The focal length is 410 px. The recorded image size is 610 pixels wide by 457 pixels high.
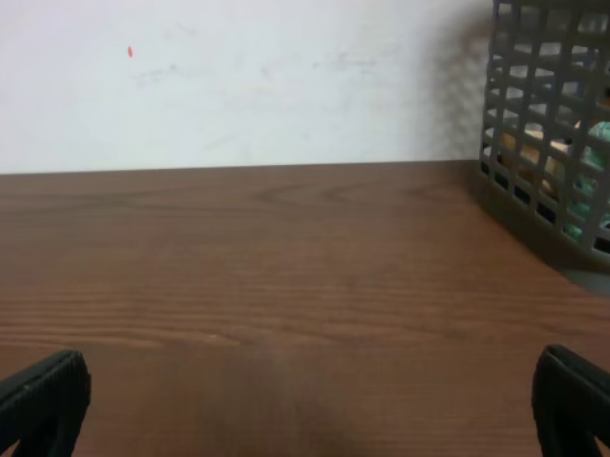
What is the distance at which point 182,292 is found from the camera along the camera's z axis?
371 mm

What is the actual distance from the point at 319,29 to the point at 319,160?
0.585 ft

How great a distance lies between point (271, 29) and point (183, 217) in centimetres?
26.4

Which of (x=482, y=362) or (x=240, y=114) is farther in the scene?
(x=240, y=114)

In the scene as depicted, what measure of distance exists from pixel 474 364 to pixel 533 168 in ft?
0.66

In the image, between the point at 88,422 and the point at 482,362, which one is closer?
the point at 88,422

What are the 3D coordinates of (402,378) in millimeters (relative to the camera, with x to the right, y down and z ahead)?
(68, 106, 293)

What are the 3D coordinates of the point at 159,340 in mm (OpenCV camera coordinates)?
(-116, 89, 321)

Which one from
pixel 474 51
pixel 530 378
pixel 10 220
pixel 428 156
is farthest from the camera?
pixel 428 156

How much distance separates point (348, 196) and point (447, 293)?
203 mm

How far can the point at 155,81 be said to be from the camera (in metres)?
0.55

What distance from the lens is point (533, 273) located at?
396mm

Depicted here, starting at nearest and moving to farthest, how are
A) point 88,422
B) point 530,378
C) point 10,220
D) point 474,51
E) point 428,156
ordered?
1. point 88,422
2. point 530,378
3. point 10,220
4. point 474,51
5. point 428,156

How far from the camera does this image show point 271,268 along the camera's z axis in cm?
40.4

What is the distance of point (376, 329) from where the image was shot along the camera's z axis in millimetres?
334

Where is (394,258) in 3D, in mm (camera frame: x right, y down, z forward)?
(88, 30, 416)

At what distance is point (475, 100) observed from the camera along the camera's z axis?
585 millimetres

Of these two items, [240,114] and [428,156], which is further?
[428,156]

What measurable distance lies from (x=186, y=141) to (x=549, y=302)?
486 millimetres

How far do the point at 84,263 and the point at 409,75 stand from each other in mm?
465

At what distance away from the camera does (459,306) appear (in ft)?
1.17

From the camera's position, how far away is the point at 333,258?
1.372 ft

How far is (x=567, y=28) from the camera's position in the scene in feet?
1.07
